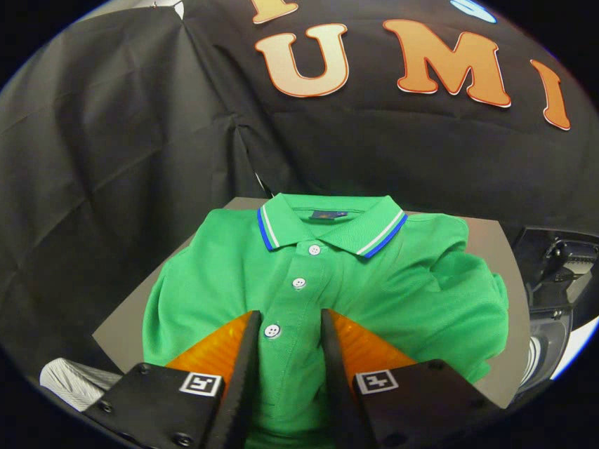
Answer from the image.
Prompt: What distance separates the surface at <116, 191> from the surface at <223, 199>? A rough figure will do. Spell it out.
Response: three hundred ninety-six millimetres

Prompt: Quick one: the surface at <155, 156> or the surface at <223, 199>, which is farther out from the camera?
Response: the surface at <223, 199>

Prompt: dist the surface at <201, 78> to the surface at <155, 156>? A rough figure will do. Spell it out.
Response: three hundred sixty-nine millimetres

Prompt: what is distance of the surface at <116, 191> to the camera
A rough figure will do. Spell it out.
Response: four hundred sixty-one millimetres

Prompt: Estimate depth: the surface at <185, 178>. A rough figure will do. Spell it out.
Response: six hundred forty-six millimetres

